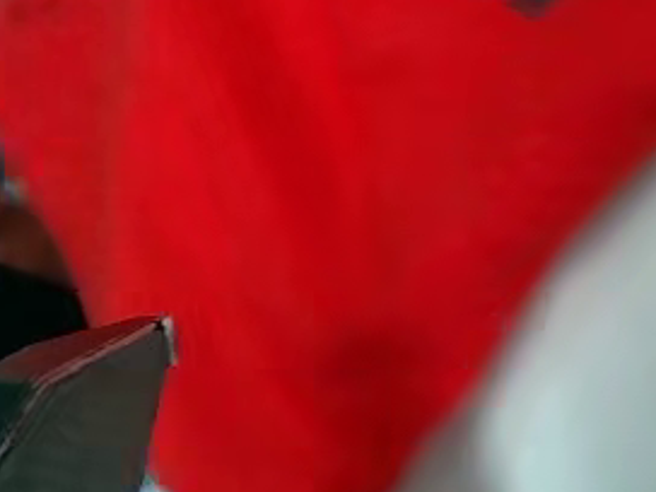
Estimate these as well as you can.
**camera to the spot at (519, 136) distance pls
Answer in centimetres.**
approximately 11.8 cm

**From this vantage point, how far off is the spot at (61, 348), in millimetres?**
approximately 88 mm

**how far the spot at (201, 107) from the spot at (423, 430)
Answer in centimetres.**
approximately 7.3 cm

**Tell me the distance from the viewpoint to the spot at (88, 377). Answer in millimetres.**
approximately 82 mm

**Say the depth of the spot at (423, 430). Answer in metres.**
approximately 0.130 m

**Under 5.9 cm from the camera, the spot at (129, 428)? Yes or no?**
no

